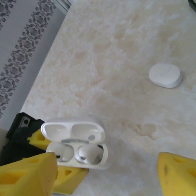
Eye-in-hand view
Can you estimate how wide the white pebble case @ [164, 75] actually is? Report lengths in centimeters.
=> 5.9cm.
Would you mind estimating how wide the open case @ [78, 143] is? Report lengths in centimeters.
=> 5.0cm.
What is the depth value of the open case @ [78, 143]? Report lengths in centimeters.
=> 13.6cm.
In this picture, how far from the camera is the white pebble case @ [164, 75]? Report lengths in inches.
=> 11.4in.
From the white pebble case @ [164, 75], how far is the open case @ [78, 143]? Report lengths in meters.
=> 0.216m.
